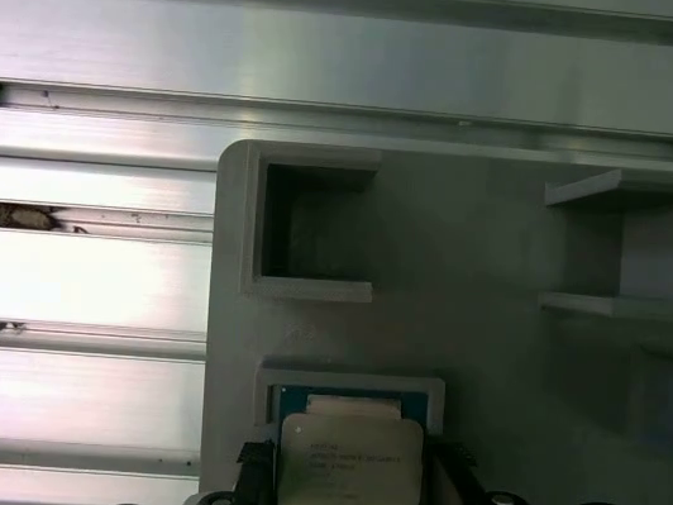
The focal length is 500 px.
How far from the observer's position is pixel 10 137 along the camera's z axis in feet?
0.531

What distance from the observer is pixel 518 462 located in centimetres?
16.4

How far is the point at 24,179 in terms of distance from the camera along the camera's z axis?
0.163 m

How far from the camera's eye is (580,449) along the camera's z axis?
0.166 metres

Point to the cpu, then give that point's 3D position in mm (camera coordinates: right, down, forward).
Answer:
(349, 476), at (4, 67, 147)

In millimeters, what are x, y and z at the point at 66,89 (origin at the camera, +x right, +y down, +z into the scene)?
(-89, -54, 164)

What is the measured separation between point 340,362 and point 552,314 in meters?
0.071

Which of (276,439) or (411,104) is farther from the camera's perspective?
(411,104)

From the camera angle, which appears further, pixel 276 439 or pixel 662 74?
pixel 662 74

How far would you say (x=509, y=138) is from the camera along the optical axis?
17.2cm

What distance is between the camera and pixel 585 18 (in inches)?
6.80

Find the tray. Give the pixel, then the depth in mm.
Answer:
[488,327], 164 mm

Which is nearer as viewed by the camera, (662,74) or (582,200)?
(582,200)

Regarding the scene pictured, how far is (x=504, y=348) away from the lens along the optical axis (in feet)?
0.538

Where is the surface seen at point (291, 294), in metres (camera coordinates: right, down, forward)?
(-0.011, 0.010, 0.123)

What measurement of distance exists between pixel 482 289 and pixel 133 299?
115mm

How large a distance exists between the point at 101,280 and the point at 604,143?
0.176 metres

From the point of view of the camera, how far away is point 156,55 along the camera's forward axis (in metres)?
0.164

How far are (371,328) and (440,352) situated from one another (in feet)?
0.079
